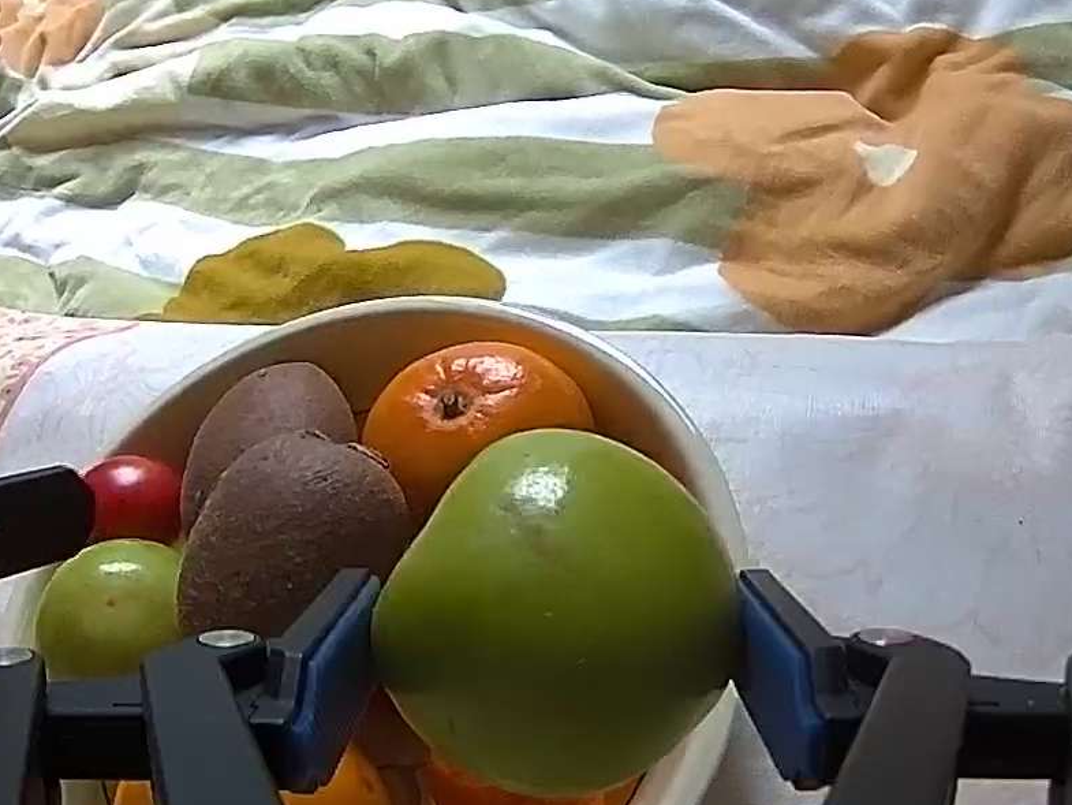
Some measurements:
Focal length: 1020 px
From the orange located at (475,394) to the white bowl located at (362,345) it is 63 millimetres.
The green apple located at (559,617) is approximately 43 millimetres in width.
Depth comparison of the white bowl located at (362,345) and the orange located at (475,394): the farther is the white bowl.
